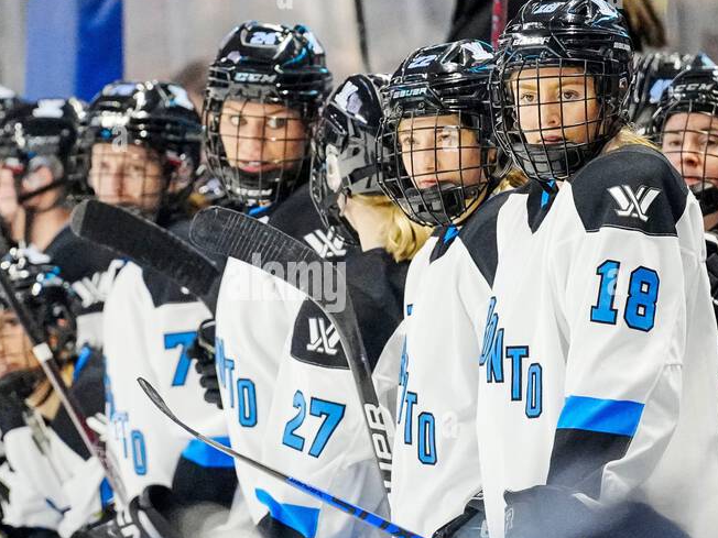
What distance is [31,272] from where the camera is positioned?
4569mm

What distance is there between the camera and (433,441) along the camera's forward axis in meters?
3.53

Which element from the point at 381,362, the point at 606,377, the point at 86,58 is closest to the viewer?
the point at 606,377

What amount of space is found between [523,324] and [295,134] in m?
0.97

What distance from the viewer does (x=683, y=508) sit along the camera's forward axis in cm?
307

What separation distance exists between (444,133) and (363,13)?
80.0 inches

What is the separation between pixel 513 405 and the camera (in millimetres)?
3313

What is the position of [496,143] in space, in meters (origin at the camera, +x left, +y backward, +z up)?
(-0.21, -3.56, 0.20)

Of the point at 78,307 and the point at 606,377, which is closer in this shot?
the point at 606,377

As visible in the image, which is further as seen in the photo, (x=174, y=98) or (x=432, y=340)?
(x=174, y=98)

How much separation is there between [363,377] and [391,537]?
0.89 ft

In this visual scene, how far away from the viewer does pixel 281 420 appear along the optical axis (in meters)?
3.88

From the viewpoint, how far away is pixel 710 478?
10.4ft

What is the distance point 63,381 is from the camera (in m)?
4.38

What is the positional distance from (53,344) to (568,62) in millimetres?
1612

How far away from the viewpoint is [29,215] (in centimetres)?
509

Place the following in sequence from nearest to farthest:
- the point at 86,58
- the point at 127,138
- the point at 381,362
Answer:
1. the point at 381,362
2. the point at 127,138
3. the point at 86,58

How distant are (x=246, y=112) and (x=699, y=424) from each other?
126cm

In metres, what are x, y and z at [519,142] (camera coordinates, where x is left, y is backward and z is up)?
(-0.24, -3.36, 0.19)

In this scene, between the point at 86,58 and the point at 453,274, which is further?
the point at 86,58

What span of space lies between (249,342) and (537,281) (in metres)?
0.82

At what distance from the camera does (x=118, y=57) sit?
18.8ft

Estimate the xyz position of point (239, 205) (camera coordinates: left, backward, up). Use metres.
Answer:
(0.22, -4.23, 0.12)
